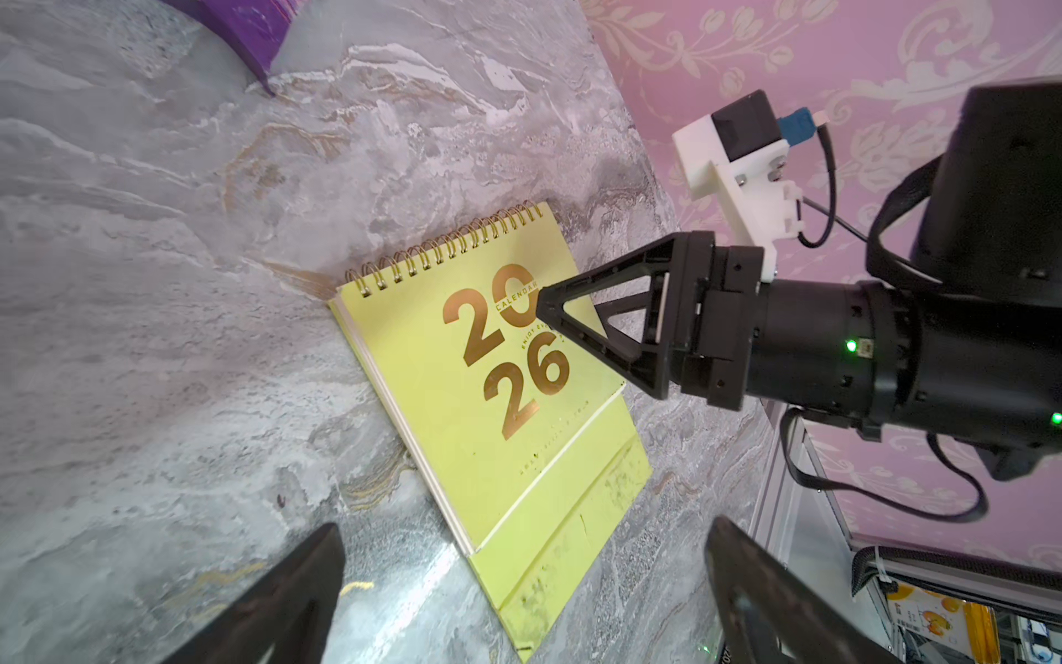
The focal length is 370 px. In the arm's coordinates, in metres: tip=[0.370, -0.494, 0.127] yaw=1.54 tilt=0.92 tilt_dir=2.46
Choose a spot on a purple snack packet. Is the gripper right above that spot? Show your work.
Purple snack packet: pixel (252, 24)
Spot straight below the gripper: (386, 479)
Error right in the image: about -0.075 m
Error up in the image: about 0.174 m
Image right, in the arm's axes = (cos(yaw), sin(yaw)) = (cos(1.54), sin(1.54)) = (0.031, 1.000)
Image up, in the arm's axes = (-sin(yaw), cos(yaw)) = (-1.000, 0.031)
Move = error right * image right + error up * image up = -0.075 * (0.031, 1.000) + 0.174 * (-1.000, 0.031) = (-0.176, -0.070) m
Target = tip + move = (0.370, -0.494) + (-0.176, -0.070) = (0.194, -0.564) m
Distance to move = sqrt((-0.176)^2 + (-0.070)^2) = 0.189 m
Lined up (within 0.02 m)? 0.189 >= 0.02, so no
